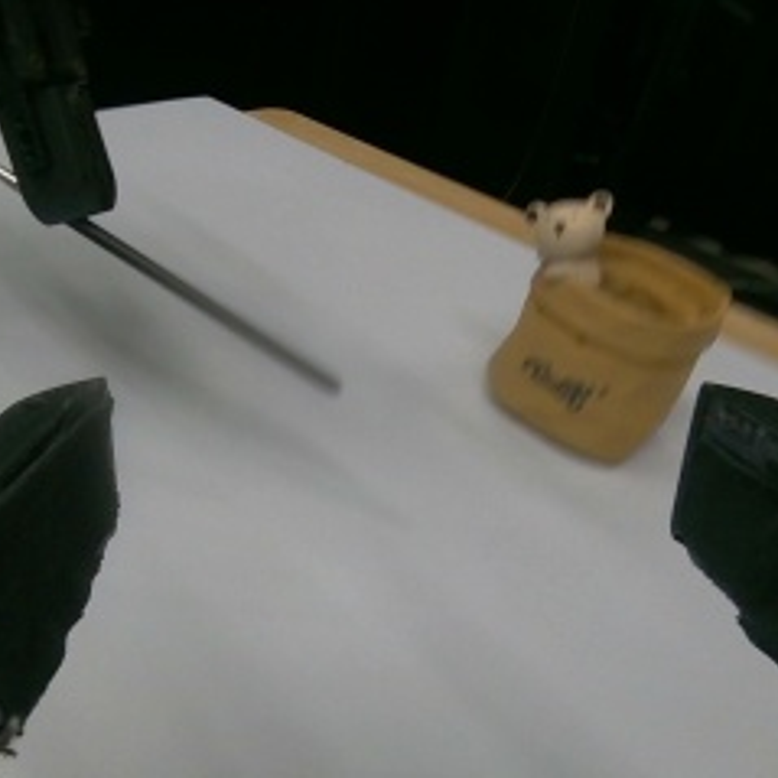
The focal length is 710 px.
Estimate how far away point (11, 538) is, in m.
0.069
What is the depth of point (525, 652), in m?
0.235
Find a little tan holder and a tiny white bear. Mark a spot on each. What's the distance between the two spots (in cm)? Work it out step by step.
Little tan holder: at (597, 356), depth ≈ 28.7 cm
Tiny white bear: at (568, 219), depth ≈ 28.0 cm
Gap in the image plane ≈ 5.6 cm
Depth gap = 28.7 - 28.0 = 0.7 cm
Total distance = √(gap in the image plane² + depth gap²) = √(5.6² + 0.7²) = 5.6 cm
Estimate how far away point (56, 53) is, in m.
0.219
